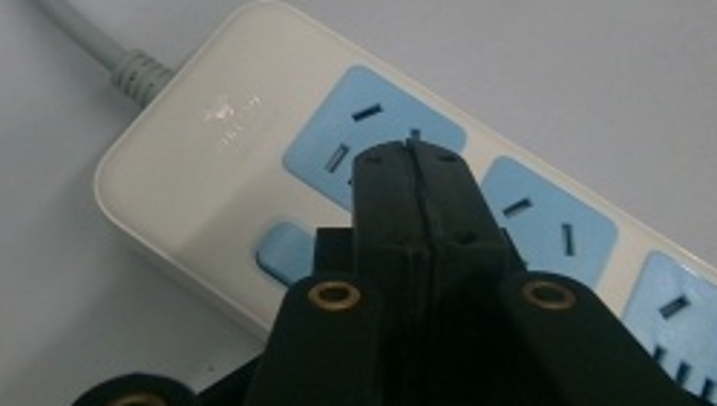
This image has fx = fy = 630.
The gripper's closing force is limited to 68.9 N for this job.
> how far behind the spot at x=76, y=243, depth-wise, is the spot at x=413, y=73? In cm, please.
About 3.0 centimeters
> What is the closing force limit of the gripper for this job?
The closing force limit is 68.9 N.
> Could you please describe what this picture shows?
A black gripper with closed jaws is positioned over a white power strip with light blue socket panels, which rests on a plain pale surface.
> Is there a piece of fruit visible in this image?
No, there is not.
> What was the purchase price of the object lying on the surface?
The purchase price cannot be determined from the photo.
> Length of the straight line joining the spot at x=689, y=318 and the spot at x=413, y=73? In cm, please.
About 9.9 centimeters
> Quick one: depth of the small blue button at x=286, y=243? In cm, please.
About 13.7 centimeters
